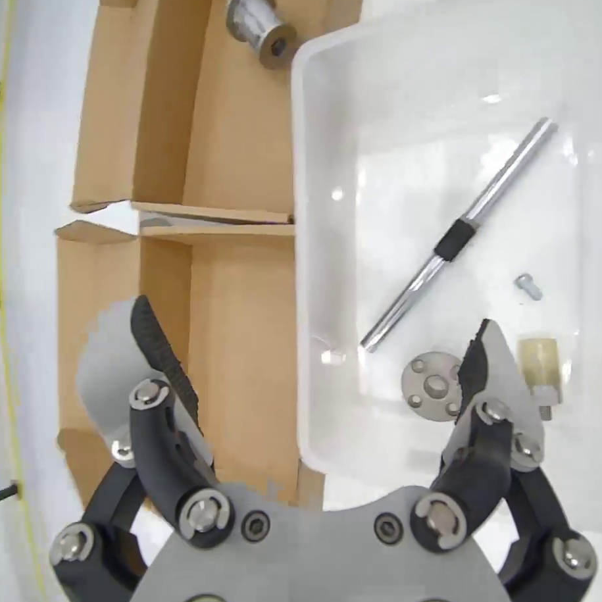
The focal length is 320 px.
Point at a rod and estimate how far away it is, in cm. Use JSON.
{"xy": [460, 235], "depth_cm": 24.2}
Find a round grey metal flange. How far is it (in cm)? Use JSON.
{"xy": [431, 386], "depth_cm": 24.8}
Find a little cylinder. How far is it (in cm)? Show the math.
Pixel: (537, 356)
Endpoints: (535, 338), (549, 419)
Apparent size = sqrt((549 - 535)**2 + (419 - 338)**2) = 82 px
Real size ~ 6.1 cm
Depth = focal length * real size / apparent size = 320 * 6.1 / 82 = 23.8 cm
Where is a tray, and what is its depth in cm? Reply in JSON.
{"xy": [305, 217], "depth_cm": 24.3}
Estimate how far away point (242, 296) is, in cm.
35.8
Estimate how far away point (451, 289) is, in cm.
26.3
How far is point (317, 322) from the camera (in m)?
0.263
